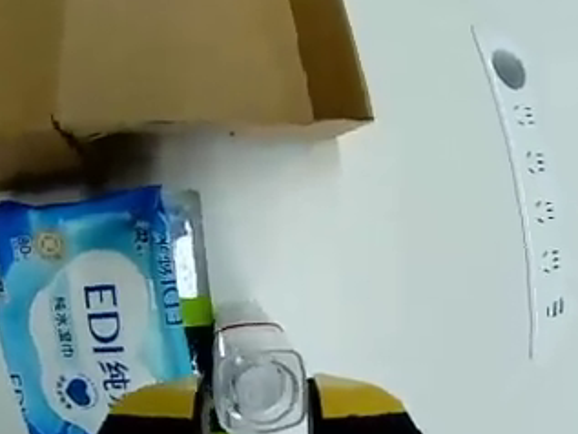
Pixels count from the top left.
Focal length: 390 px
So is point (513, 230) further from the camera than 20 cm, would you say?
yes
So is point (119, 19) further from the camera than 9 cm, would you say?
yes
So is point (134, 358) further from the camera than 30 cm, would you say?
no
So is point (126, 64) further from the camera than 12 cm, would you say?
yes
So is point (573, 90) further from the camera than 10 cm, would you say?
yes
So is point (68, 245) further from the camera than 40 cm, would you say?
no
